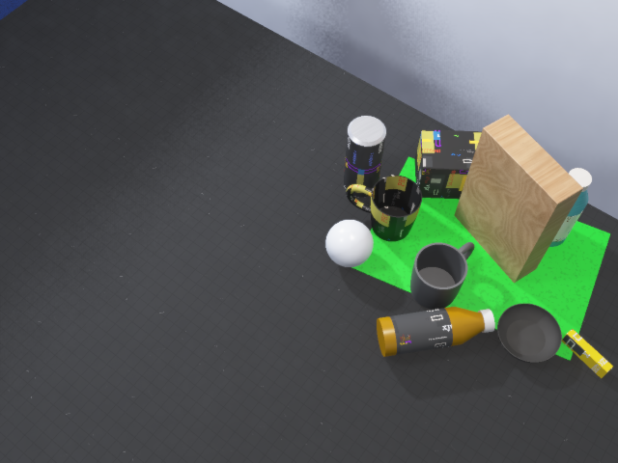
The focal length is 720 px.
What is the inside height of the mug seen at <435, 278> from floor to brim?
0.061m
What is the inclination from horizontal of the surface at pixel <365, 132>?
0 degrees
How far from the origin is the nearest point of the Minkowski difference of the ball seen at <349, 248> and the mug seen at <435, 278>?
0.061m
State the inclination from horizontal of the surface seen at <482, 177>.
90 degrees
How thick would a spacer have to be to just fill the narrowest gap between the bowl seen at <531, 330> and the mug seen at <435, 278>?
0.063m
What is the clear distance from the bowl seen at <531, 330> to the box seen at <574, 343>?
0.005m
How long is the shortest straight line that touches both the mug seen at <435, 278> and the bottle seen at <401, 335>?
0.010m
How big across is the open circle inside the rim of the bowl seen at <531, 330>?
0.082m
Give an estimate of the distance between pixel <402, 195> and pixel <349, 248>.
0.132m
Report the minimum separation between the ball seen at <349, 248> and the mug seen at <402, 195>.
0.016m
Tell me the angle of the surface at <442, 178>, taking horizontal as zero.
90 degrees
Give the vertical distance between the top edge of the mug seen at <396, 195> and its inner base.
0.071m
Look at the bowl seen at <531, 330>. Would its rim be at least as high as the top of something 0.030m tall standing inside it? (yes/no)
No
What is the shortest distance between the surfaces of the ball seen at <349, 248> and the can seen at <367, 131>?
0.067m
